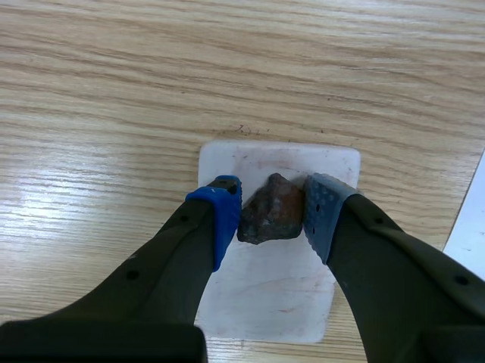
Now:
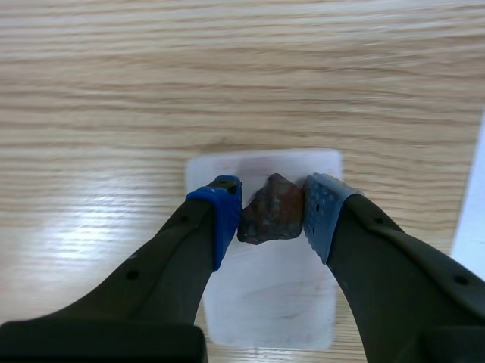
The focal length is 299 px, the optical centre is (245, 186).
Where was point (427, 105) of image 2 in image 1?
[443, 115]
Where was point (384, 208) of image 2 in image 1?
[385, 209]
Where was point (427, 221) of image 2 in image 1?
[424, 226]
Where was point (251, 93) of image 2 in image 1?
[276, 82]
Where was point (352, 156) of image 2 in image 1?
[367, 157]
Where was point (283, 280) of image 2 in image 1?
[285, 275]
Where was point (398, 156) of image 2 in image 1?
[408, 162]
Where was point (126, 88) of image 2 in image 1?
[141, 59]
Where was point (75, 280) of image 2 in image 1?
[54, 263]
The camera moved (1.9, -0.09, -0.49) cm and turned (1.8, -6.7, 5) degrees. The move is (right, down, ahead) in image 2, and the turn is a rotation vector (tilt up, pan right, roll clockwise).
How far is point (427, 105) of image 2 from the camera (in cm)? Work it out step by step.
In image 1: (443, 115)
Lens distortion: small
Corrected for the turn = (443, 115) rotated by (-1.8, 6.7, -5) degrees = (488, 99)
Disparity in x = 488 − 427 = 61 px
Pixels from centre = 488 − 245 = 243 px
Depth = (focal length × move right − pixels from centre × move ahead) ÷ disparity = (299 × 1.9 − 243 × (-0.49)) ÷ 61 = (568.1 − (-119.07)) ÷ 61 = 687.17 ÷ 61 = 11.3 cm
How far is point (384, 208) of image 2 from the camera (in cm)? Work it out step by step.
In image 1: (385, 209)
Lens distortion: small
Corrected for the turn = (385, 209) rotated by (-1.8, 6.7, -5) degrees = (433, 206)
Disparity in x = 433 − 384 = 49 px
Pixels from centre = 433 − 245 = 188 px
Depth = (focal length × move right − pixels from centre × move ahead) ÷ disparity = (299 × 1.9 − 188 × (-0.49)) ÷ 49 = (568.1 − (-92.12)) ÷ 49 = 660.22 ÷ 49 = 13.5 cm
